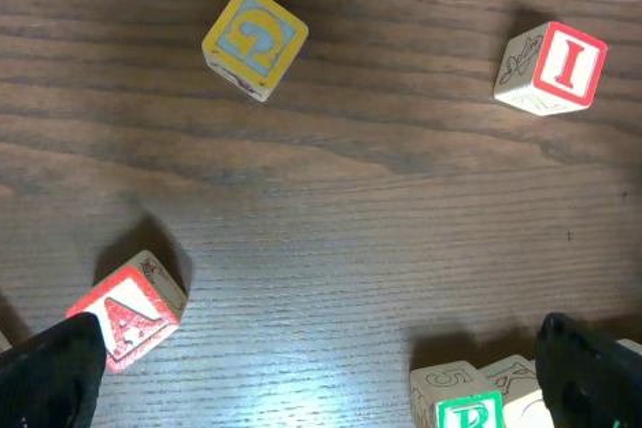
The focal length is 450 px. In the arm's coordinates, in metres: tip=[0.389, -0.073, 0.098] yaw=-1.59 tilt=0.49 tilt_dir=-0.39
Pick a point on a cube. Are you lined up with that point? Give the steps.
Cube: pixel (128, 312)
Spot straight below the gripper: (269, 256)
Error right in the picture ~ -0.054 m
Error up in the picture ~ -0.014 m
Picture right, in the arm's axes = (cos(yaw), sin(yaw)) = (cos(-1.59), sin(-1.59)) = (-0.019, -1.000)
Picture up, in the arm's axes = (-sin(yaw), cos(yaw)) = (1.000, -0.019)
Move = error right * picture right + error up * picture up = -0.054 * (-0.019, -1.000) + (-0.014) * (1.000, -0.019) = (-0.013, 0.054) m
Goal = tip + move = (0.389, -0.073) + (-0.013, 0.054) = (0.376, -0.019) m
Length of the move = sqrt((-0.013)**2 + 0.054**2) = 0.056 m
Lined up (within 0.02 m)? 0.056 >= 0.02, so no
